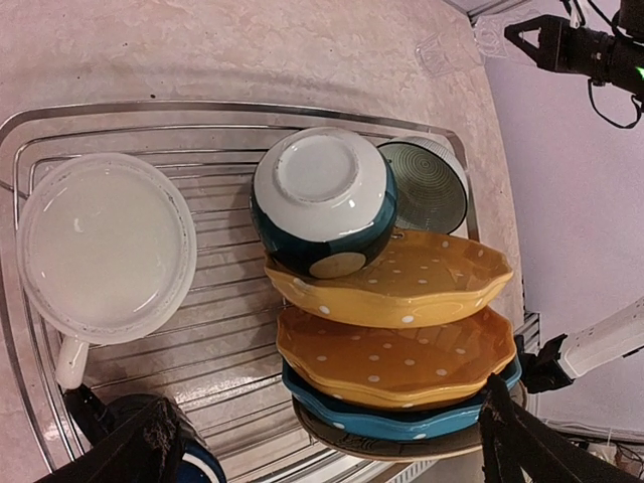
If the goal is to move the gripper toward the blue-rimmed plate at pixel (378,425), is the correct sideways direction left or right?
right
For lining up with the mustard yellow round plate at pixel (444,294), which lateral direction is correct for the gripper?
right
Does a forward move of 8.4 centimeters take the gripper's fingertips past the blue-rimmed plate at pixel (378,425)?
yes
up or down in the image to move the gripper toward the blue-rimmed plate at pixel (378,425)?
down
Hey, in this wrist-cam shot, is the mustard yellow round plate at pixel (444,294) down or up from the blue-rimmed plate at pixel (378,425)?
up
